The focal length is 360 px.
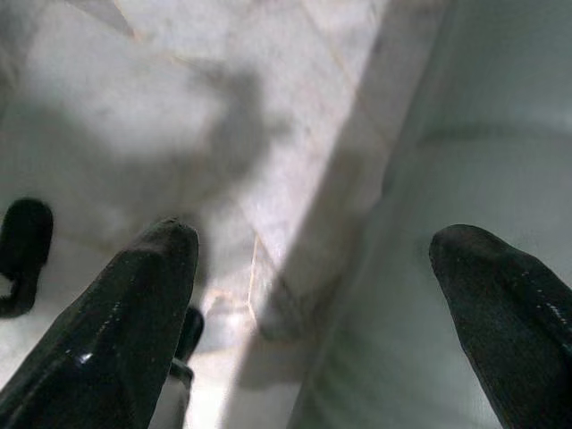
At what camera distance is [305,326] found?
686 millimetres

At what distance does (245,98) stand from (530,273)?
0.657 meters

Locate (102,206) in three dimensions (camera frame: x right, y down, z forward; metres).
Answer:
(-0.318, -0.010, 0.636)

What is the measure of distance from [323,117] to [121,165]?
0.379 metres

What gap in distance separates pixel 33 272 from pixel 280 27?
24.21 inches

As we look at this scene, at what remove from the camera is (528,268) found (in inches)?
2.81

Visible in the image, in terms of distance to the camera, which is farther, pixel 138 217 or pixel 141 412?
pixel 138 217

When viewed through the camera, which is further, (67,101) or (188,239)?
(67,101)

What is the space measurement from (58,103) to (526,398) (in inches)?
29.41

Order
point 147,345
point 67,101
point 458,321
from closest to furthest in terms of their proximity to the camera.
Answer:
point 147,345 → point 458,321 → point 67,101

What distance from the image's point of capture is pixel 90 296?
0.065 m

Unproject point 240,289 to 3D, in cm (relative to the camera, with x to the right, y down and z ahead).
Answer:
(-8.1, 14.2, 67.1)

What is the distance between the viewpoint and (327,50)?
704 mm

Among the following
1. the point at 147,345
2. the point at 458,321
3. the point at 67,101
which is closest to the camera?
the point at 147,345

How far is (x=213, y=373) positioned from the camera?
2.168 feet

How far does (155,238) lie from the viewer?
0.085m

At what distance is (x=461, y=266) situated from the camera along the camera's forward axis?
0.281 ft

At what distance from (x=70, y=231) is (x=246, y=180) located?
0.314 meters

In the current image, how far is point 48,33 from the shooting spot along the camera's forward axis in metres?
0.632

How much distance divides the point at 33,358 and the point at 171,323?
0.095 ft

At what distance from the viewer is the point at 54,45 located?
633 millimetres

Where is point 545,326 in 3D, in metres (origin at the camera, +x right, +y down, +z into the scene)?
(0.044, 0.019, 0.062)

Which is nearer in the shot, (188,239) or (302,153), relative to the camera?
(188,239)
